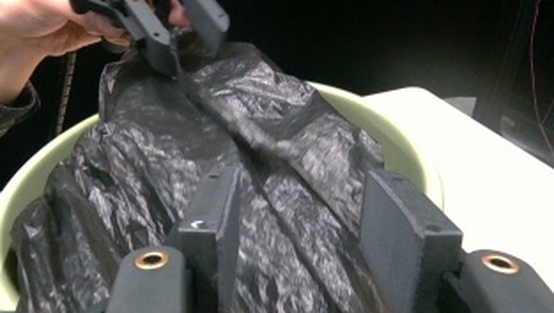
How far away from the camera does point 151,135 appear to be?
18.8 cm

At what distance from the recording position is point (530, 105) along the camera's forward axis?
5.085ft

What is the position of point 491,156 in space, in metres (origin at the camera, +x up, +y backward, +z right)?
(0.000, -0.525, 0.287)

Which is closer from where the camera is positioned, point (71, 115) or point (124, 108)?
point (124, 108)

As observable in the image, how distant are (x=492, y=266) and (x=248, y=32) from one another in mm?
1266

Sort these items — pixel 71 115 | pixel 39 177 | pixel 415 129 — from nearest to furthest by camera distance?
pixel 39 177
pixel 415 129
pixel 71 115

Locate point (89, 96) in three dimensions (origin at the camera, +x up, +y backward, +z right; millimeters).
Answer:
(188, -1185, -588)

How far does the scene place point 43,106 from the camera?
1.165m

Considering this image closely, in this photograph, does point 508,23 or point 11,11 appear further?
point 508,23

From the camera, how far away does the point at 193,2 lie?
0.744 feet

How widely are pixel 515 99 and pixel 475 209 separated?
4.546ft

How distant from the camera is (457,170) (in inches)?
19.73

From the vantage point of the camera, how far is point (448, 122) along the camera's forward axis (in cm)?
60.0

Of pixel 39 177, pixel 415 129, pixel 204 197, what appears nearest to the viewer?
pixel 204 197

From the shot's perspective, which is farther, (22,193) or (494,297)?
(22,193)

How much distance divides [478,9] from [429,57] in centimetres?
23.3

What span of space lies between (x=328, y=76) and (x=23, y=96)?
3.885 feet

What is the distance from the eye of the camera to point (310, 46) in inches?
53.28

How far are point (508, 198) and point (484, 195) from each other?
2.6cm

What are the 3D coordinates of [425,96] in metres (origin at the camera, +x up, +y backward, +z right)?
(0.104, -0.677, 0.256)

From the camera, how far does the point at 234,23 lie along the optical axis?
1226mm

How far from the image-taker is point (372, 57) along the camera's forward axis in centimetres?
145.7
